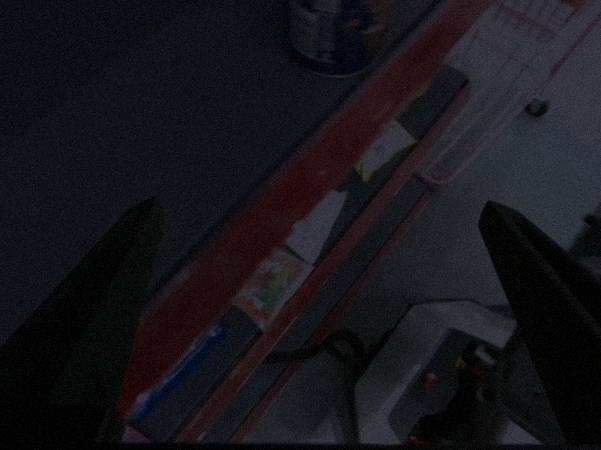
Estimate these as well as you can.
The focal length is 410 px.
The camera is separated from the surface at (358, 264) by 42 in.
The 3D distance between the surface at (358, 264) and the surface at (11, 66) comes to 35 in.
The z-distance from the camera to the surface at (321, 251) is 25 in.
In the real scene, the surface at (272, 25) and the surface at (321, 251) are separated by 16 in, point to point.
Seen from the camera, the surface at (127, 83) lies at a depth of 10 in.
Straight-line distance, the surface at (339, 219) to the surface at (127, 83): 18 in.
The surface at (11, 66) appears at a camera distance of 11 in.
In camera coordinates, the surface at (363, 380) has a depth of 34 in.
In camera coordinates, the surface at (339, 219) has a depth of 26 in.
